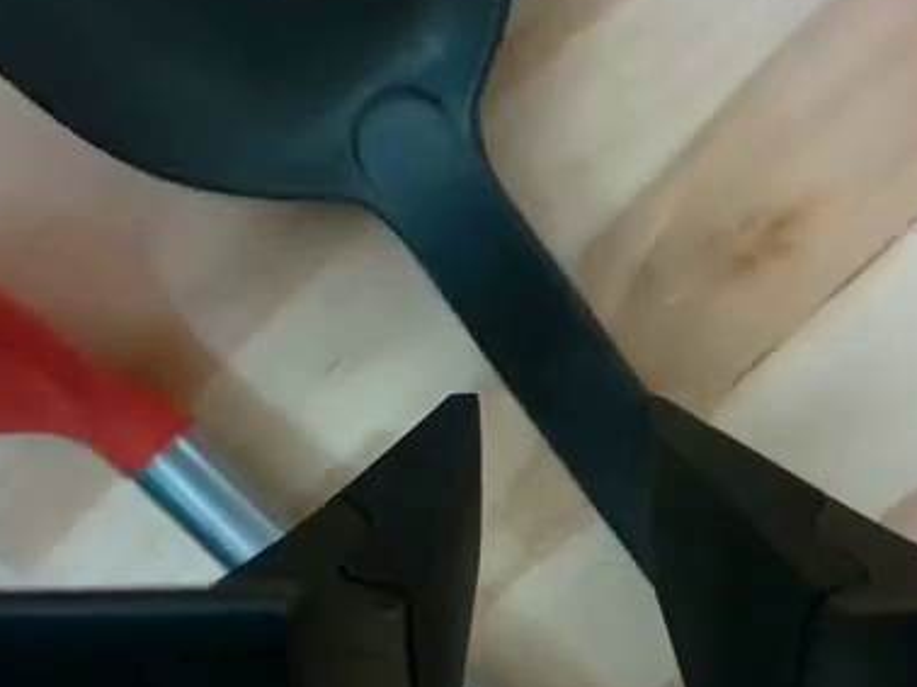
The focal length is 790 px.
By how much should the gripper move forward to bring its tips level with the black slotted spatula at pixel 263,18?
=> 2.1 cm
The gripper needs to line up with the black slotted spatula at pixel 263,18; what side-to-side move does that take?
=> left by 4.2 cm
